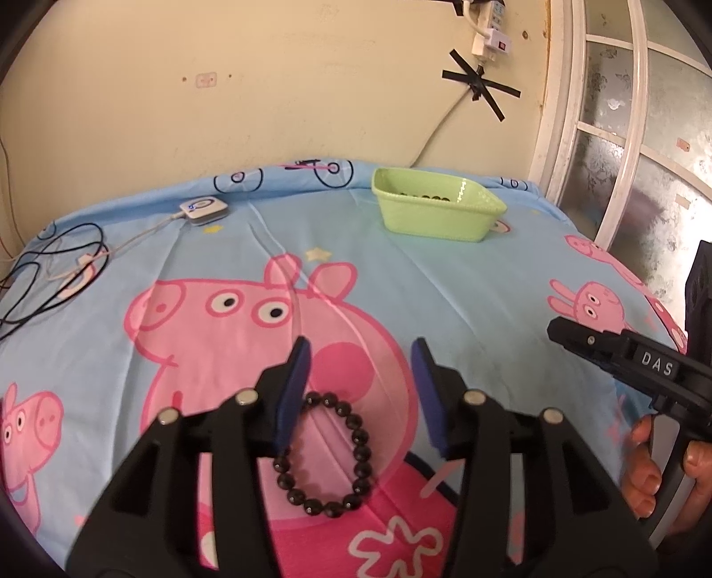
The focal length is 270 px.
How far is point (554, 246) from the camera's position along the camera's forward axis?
355 millimetres

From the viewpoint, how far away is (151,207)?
0.343 m

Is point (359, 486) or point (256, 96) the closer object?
point (359, 486)

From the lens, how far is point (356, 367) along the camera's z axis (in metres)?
0.173

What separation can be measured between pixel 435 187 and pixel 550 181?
0.444 metres

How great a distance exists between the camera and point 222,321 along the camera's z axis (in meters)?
0.193

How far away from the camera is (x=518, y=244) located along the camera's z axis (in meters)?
0.347

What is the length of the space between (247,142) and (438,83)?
369 mm

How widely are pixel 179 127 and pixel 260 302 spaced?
1.158 ft

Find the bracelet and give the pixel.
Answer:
[327, 459]

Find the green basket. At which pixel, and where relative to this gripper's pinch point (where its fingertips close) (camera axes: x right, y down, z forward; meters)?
(433, 208), offset (0.085, -0.120, 0.169)

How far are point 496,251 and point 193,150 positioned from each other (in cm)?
48.1

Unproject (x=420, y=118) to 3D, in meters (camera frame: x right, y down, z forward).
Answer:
(0.117, -0.313, 0.448)

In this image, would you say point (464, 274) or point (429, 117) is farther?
point (429, 117)

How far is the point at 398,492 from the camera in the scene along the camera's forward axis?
0.354 feet

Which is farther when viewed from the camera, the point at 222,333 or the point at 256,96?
the point at 256,96

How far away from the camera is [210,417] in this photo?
0.067 meters

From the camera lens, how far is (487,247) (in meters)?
0.326

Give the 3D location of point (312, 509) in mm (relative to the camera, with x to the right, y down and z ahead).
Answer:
(-22, 107, 95)
